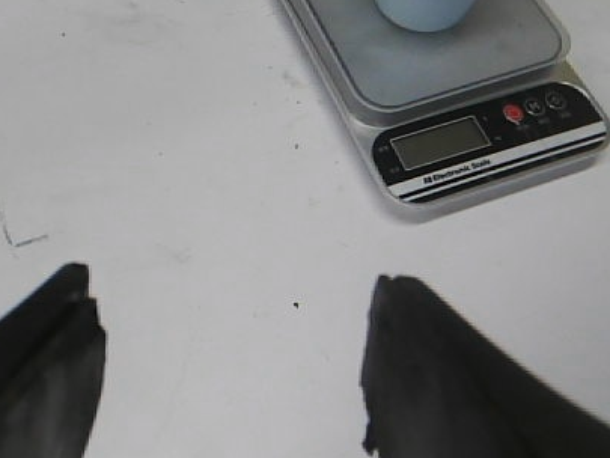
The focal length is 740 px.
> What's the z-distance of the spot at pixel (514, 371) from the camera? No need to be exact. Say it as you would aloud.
Nine centimetres.
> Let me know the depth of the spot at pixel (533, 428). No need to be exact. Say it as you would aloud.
Eight centimetres.
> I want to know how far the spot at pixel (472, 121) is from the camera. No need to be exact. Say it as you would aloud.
Forty-two centimetres.
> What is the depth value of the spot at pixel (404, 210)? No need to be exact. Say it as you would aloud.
Forty-two centimetres.
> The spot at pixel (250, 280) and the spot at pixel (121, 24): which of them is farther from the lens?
The spot at pixel (121, 24).
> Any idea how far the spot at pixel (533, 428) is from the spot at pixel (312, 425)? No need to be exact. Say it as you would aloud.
Twenty-nine centimetres.
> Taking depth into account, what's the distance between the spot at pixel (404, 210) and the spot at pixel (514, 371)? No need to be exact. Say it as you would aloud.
Thirty-three centimetres.
